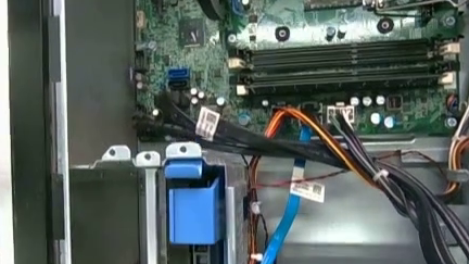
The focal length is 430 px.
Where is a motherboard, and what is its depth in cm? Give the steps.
Location: (263, 14)
Edges: (136, 22), (460, 22)
Apparent size = 460 - 136 = 324 px
Real size: about 24.7 cm
Distance from the camera = focal length * real size / apparent size = 430 * 24.7 / 324 = 32.8 cm
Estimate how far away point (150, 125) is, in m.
0.31
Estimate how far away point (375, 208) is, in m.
0.34
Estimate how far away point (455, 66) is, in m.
0.29
